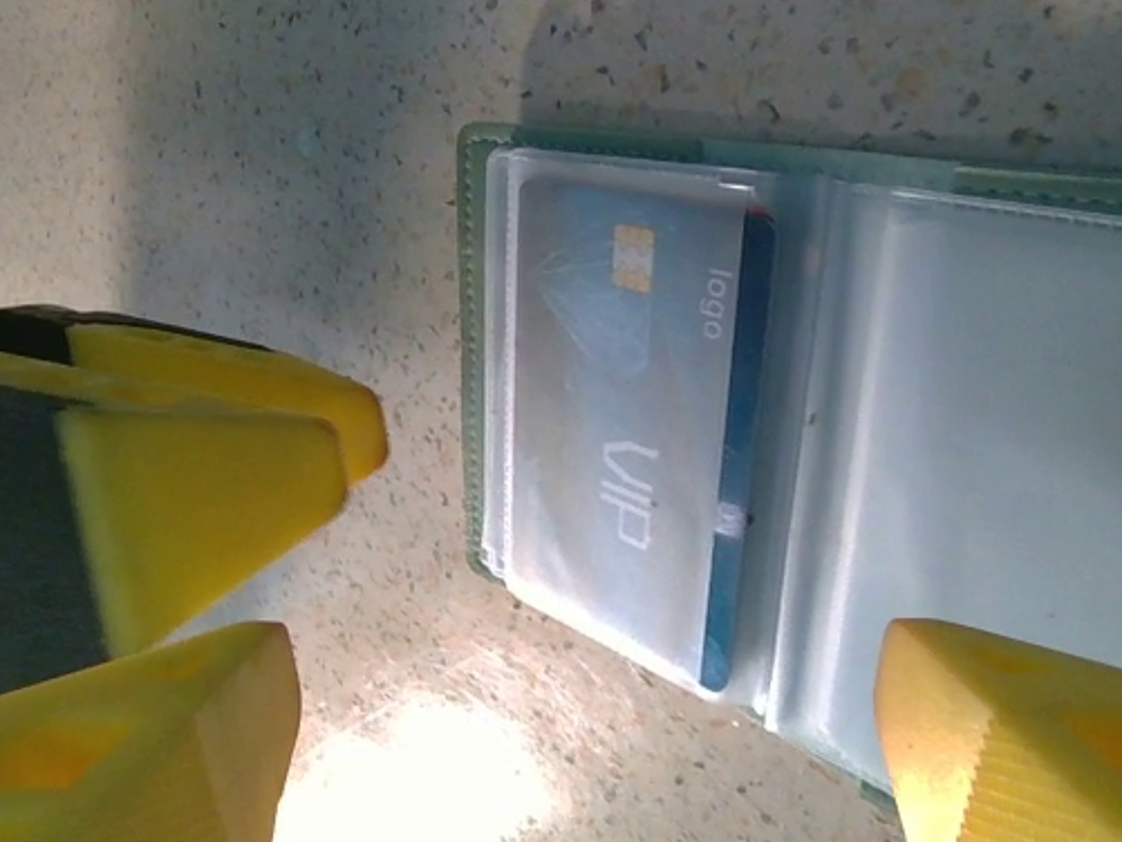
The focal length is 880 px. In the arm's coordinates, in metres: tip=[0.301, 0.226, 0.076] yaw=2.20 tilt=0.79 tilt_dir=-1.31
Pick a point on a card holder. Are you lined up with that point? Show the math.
Card holder: at (984, 397)
Going straight down, the gripper lands at: (846, 507)
Offset right in the image ≈ 0.019 m
Offset up in the image ≈ 0.021 m
Image right, in the arm's axes = (cos(yaw), sin(yaw)) = (cos(2.20), sin(2.20)) = (-0.589, 0.808)
Image up, in the arm's axes = (-sin(yaw), cos(yaw)) = (-0.808, -0.589)
Move = offset right · image right + offset up · image up = 0.019 · (-0.589, 0.808) + 0.021 · (-0.808, -0.589) = (-0.028, 0.003) m
Goal = tip + move = (0.301, 0.226) + (-0.028, 0.003) = (0.273, 0.229) m
Length of the move = √((-0.028)² + 0.003²) = 0.028 m
Lined up (within 0.02 m)? 0.028 ≥ 0.02, so no
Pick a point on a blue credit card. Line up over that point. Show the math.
Blue credit card: at (641, 298)
Going straight down, the gripper lands at: (846, 507)
Offset right in the image ≈ -0.038 m
Offset up in the image ≈ 0.030 m
Image right, in the arm's axes = (cos(yaw), sin(yaw)) = (cos(2.20), sin(2.20)) = (-0.589, 0.808)
Image up, in the arm's axes = (-sin(yaw), cos(yaw)) = (-0.808, -0.589)
Move = offset right · image right + offset up · image up = -0.038 · (-0.589, 0.808) + 0.030 · (-0.808, -0.589) = (-0.002, -0.048) m
Goal = tip + move = (0.301, 0.226) + (-0.002, -0.048) = (0.299, 0.178) m
Length of the move = √((-0.002)² + (-0.048)²) = 0.048 m
Lined up before the move (within 0.02 m)? 0.048 ≥ 0.02, so no
